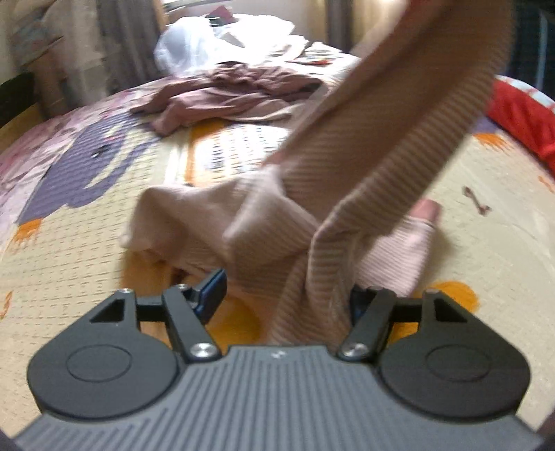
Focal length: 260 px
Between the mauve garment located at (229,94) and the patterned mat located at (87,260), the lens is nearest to the patterned mat.
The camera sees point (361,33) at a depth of 56.8 in.
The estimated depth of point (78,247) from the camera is 10.1 in.
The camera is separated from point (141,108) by 22.8 in.
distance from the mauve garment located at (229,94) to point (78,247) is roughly 16.3 in
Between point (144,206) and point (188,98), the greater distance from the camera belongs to point (188,98).
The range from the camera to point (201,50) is 37.7 in.
